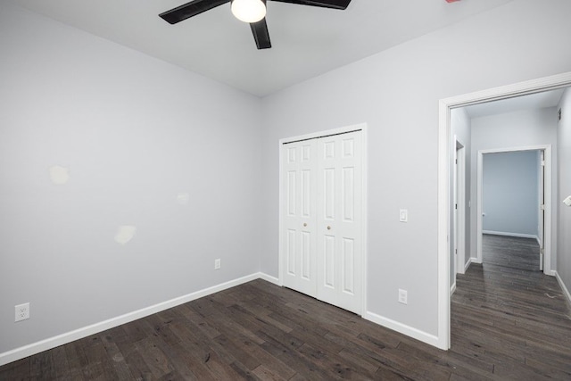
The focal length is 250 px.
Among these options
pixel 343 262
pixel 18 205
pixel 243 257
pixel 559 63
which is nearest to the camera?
pixel 559 63

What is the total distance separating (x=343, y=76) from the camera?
2859 millimetres

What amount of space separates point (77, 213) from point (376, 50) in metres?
3.29

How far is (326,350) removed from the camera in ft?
7.01

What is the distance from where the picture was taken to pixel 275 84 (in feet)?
11.2

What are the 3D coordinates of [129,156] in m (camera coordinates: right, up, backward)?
(-1.62, 0.35, -2.59)

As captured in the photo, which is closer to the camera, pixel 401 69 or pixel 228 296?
pixel 401 69

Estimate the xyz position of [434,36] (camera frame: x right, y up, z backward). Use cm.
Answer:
(132, 137, -221)

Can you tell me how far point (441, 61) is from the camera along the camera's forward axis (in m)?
2.19

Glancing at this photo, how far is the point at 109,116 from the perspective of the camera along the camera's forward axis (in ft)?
8.06

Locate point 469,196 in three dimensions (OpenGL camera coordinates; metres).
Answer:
(3.41, -0.12, -4.59)

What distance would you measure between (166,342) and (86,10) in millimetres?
2902

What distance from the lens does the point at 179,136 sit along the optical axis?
298cm

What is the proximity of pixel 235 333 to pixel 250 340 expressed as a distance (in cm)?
19

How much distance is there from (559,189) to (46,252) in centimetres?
637

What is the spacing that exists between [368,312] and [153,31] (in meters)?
3.49

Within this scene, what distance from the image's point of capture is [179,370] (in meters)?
1.90

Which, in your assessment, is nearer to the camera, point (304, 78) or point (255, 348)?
point (255, 348)

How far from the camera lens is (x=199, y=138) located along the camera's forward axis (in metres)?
3.16

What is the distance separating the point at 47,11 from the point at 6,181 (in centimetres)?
142

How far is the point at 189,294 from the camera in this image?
121 inches

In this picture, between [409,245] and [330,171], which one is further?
[330,171]

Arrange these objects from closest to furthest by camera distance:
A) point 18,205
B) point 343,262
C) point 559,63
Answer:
point 559,63
point 18,205
point 343,262
